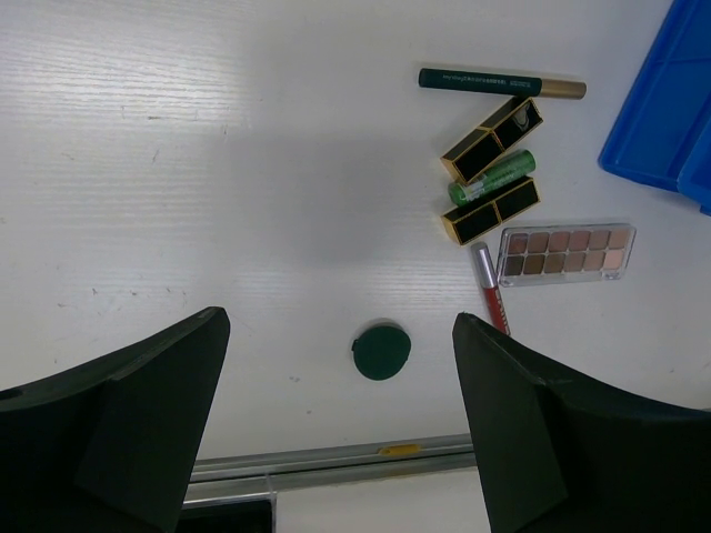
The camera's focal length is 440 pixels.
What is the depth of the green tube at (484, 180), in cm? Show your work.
True size ≈ 7.1 cm
Opposite edges: (450, 198), (534, 156)
Size in the image = sqrt((534 - 450)^2 + (198 - 156)^2) = 94 px
Distance from the camera = focal length * true size / size in the image = 440 * 7.1 / 94 = 33.2 cm
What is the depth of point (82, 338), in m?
0.331
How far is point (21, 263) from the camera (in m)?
0.302
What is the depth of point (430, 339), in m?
0.399
